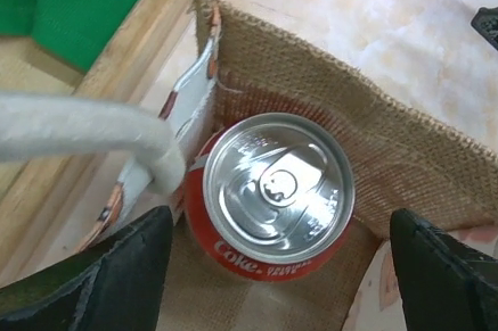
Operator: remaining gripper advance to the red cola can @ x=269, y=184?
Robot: About 1.1 cm
